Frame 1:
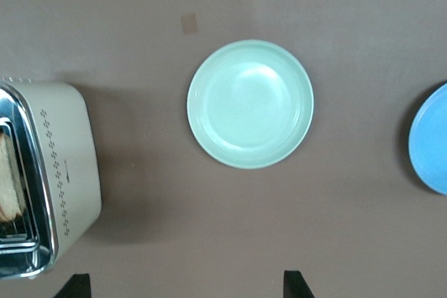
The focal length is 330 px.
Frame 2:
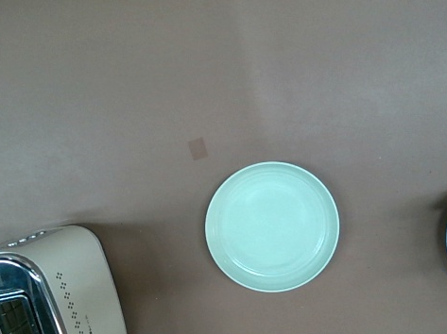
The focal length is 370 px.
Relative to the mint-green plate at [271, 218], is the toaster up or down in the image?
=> down
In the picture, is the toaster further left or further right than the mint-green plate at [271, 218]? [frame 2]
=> left
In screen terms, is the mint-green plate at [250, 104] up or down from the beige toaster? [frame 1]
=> up
